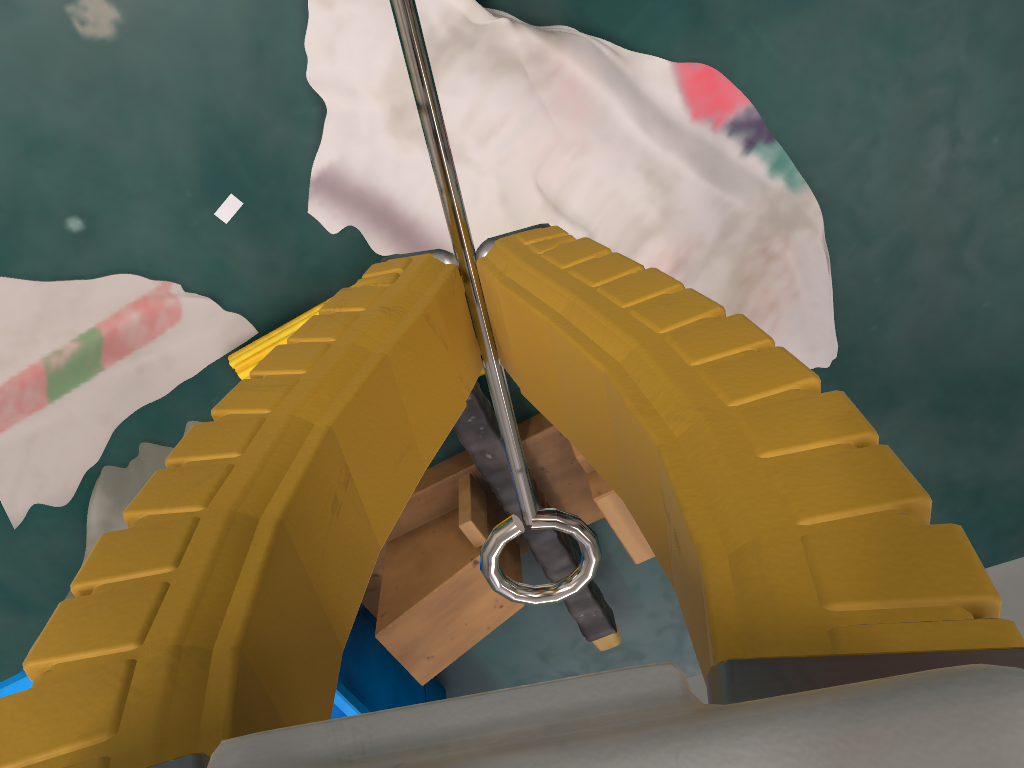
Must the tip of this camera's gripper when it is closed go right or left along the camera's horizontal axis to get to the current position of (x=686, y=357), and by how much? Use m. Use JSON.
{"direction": "right", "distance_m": 0.030}

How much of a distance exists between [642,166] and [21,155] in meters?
0.29

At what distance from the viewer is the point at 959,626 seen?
6.1 cm

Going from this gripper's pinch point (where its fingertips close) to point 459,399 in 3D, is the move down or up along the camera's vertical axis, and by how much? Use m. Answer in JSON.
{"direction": "down", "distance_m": 0.020}

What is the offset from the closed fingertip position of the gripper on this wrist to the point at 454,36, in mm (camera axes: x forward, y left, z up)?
(160, 17, 131)

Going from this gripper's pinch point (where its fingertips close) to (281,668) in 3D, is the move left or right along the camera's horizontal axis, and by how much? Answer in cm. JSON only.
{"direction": "left", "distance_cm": 1.9}

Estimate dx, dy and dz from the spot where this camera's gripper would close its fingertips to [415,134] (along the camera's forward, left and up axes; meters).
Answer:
(0.191, 0.038, 0.099)

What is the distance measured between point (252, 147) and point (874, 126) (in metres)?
0.30

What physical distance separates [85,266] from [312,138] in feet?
0.44

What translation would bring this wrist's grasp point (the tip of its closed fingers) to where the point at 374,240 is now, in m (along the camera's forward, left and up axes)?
(0.216, 0.061, 0.054)

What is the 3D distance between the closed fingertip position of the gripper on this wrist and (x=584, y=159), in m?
0.22

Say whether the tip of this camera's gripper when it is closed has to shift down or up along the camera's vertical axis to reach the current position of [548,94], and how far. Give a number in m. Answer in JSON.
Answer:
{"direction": "up", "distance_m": 0.113}

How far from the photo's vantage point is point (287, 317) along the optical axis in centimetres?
40.3

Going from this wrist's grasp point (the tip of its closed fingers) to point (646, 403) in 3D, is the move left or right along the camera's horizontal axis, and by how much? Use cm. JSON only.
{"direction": "right", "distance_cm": 2.5}

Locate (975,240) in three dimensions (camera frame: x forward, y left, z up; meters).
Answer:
(0.403, -0.243, 0.075)

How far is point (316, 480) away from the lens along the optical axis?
10.6 centimetres

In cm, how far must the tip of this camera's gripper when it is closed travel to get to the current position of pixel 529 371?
2.9

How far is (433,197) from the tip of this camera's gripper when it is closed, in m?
0.22

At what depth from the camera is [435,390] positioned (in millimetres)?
144

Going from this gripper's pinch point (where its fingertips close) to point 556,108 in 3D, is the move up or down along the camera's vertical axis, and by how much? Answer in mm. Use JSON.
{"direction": "up", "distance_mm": 108}
